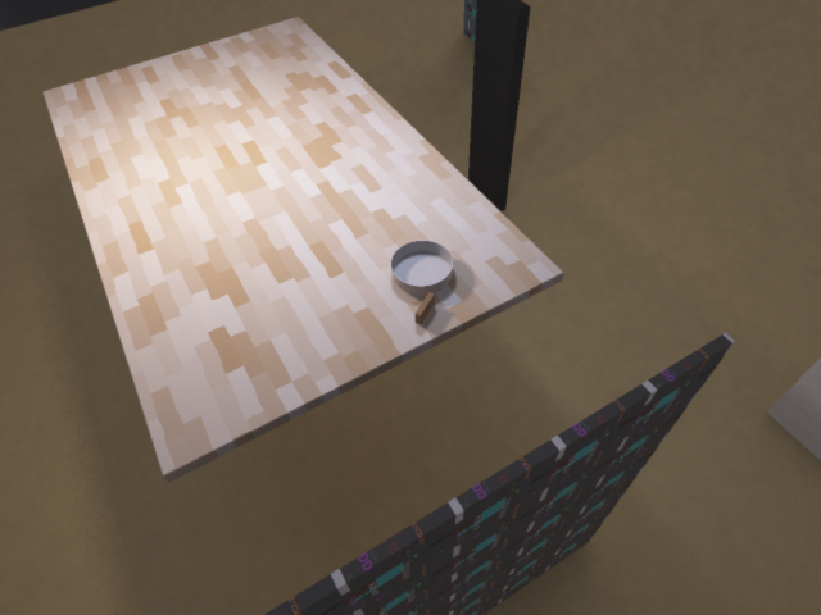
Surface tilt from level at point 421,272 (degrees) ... 0
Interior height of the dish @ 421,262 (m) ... 0.031
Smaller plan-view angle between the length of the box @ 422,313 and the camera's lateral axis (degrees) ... 62
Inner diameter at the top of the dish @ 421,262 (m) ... 0.134
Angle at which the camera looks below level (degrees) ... 52
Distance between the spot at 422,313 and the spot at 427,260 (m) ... 0.172
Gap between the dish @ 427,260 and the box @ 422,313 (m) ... 0.015
